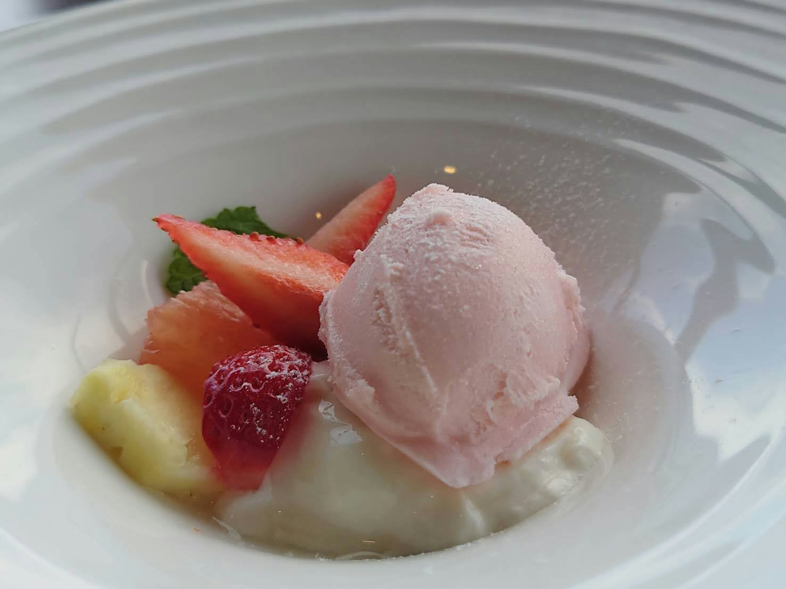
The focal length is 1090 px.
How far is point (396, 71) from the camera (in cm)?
25.9
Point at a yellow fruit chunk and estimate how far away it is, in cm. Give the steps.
Pixel: (146, 425)
Edge pixels: (91, 371), (214, 491)
Apparent span = sqrt((214 - 91)^2 + (491 - 371)^2) = 172 px
Physical span: about 3.0 cm
Depth = focal length * physical span / apparent span = 1090 * 3.0 / 172 = 19.0 cm
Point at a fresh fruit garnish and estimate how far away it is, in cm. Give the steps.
Pixel: (263, 277)
Edge pixels: (158, 217), (318, 309)
Apparent span = sqrt((318 - 158)^2 + (309 - 217)^2) = 185 px
Physical span: about 3.5 cm
Depth = focal length * physical span / apparent span = 1090 * 3.5 / 185 = 20.6 cm
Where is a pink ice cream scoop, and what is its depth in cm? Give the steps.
Pixel: (456, 334)
Edge pixels: (428, 186), (485, 478)
Apparent span = sqrt((485 - 428)^2 + (478 - 186)^2) = 298 px
Physical span: about 5.1 cm
Depth = focal length * physical span / apparent span = 1090 * 5.1 / 298 = 18.7 cm
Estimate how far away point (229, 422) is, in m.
0.19
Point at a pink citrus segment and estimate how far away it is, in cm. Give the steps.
Pixel: (199, 334)
Edge pixels: (142, 352), (249, 319)
Apparent span = sqrt((249 - 142)^2 + (352 - 319)^2) = 112 px
Physical span: about 2.1 cm
Depth = focal length * physical span / apparent span = 1090 * 2.1 / 112 = 20.4 cm
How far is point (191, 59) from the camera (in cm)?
25.4
